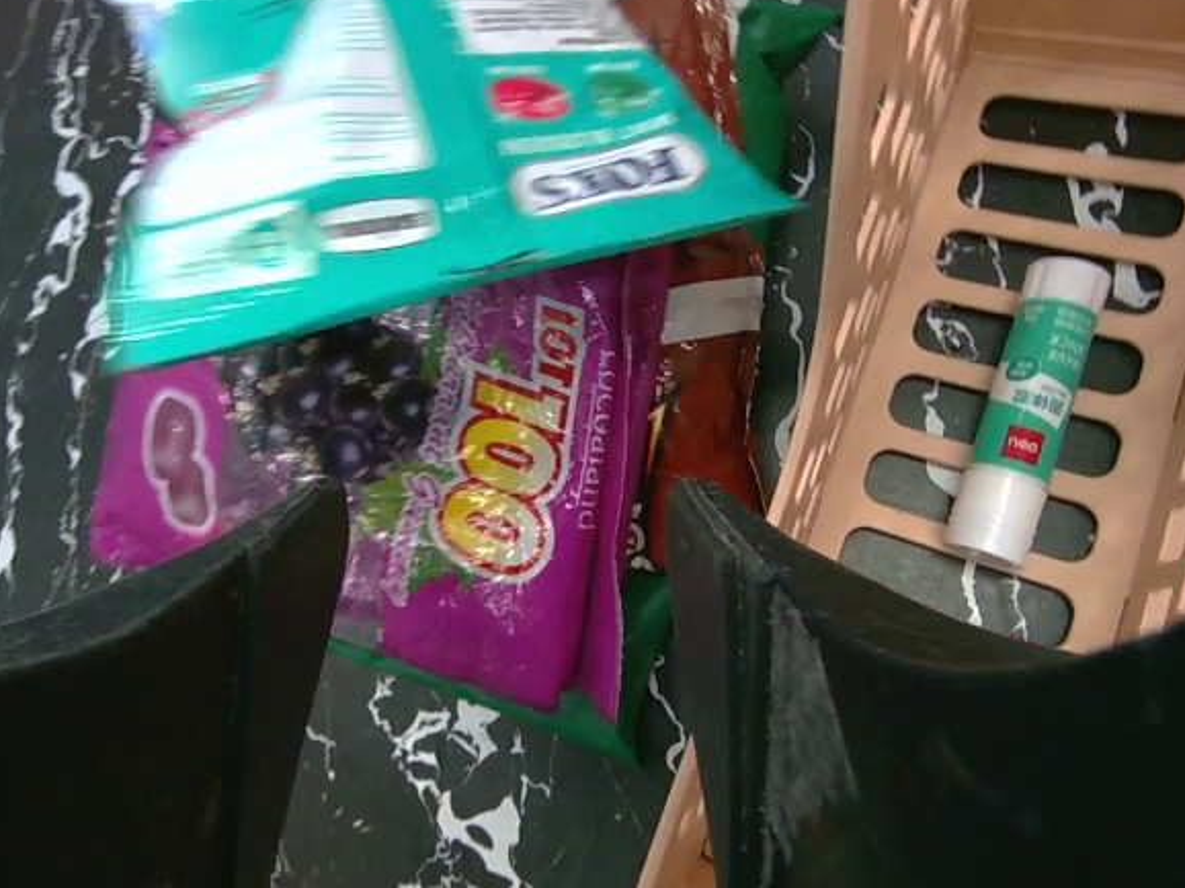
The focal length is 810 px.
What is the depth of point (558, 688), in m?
0.193
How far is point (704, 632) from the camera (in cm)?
12.1
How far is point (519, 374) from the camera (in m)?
0.197
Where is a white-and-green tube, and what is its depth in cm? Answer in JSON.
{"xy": [1022, 407], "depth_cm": 20.4}
